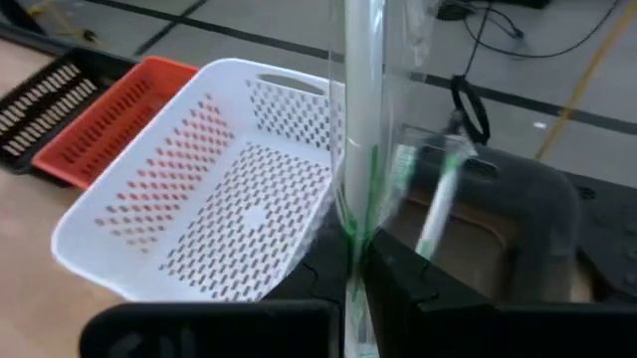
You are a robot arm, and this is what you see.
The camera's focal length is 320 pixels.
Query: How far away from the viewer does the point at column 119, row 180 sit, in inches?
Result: 9.0 inches.
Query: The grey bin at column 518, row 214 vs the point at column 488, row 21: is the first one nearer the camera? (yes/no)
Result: Yes.
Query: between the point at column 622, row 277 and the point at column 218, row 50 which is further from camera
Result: The point at column 218, row 50.
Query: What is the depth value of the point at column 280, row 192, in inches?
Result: 11.7 inches.
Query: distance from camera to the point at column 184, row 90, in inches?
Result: 10.3 inches.
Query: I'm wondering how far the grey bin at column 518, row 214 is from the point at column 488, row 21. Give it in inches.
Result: 77.3 inches.
